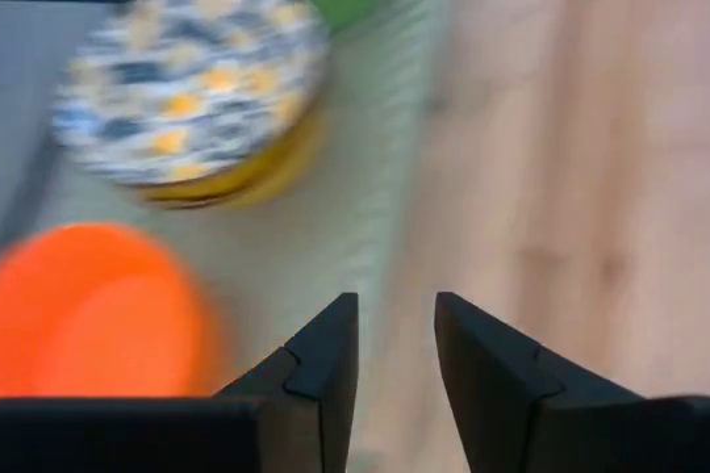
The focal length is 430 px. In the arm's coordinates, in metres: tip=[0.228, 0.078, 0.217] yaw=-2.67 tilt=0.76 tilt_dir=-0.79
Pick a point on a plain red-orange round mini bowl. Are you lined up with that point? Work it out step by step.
Plain red-orange round mini bowl: at (84, 322)
Spot straight below the gripper: (461, 374)
Error right in the picture ~ -0.176 m
Error up in the picture ~ 0.017 m
Picture right, in the arm's axes = (cos(yaw), sin(yaw)) = (cos(-2.67), sin(-2.67)) = (-0.891, -0.454)
Picture up, in the arm's axes = (-sin(yaw), cos(yaw)) = (0.454, -0.891)
Move = error right * picture right + error up * picture up = -0.176 * (-0.891, -0.454) + 0.017 * (0.454, -0.891) = (0.165, 0.065) m
Target = tip + move = (0.228, 0.078) + (0.165, 0.065) = (0.393, 0.143) m
Distance to move = sqrt(0.165**2 + 0.065**2) = 0.177 m
Lined up (within 0.02 m)? 0.177 >= 0.02, so no
